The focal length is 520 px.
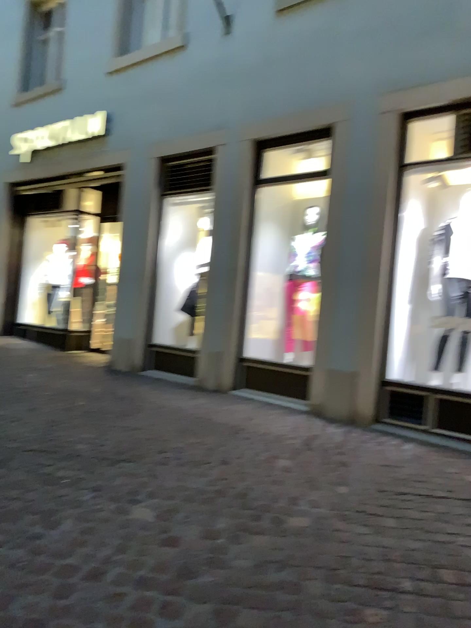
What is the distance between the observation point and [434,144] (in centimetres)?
424

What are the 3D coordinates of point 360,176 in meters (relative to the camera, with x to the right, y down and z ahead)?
(1.09, -1.13, 4.50)

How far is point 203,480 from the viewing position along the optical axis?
2990mm

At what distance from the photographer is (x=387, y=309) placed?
15.2ft

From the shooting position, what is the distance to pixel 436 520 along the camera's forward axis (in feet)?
8.69

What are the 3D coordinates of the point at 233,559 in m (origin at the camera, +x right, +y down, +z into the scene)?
(-0.01, 1.09, 2.24)

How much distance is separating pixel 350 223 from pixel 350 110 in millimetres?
1013

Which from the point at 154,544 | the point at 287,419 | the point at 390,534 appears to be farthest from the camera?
the point at 287,419

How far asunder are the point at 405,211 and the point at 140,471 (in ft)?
10.4

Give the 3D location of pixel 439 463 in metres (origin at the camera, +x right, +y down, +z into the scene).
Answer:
(1.35, 1.04, 3.45)

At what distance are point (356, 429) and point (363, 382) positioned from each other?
41cm

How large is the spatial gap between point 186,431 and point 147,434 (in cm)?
29

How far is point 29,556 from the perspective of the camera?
2193mm

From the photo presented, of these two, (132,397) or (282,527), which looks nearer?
(282,527)

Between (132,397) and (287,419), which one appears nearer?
(287,419)

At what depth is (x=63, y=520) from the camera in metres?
2.50

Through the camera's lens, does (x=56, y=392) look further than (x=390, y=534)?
Yes

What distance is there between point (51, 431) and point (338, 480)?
2.01 m

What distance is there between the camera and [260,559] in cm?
225

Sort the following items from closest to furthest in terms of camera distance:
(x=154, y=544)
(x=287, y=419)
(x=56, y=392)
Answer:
(x=154, y=544) → (x=287, y=419) → (x=56, y=392)

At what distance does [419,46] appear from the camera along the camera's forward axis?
4.25m

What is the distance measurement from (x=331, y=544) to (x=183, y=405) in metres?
2.51

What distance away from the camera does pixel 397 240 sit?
4699 mm
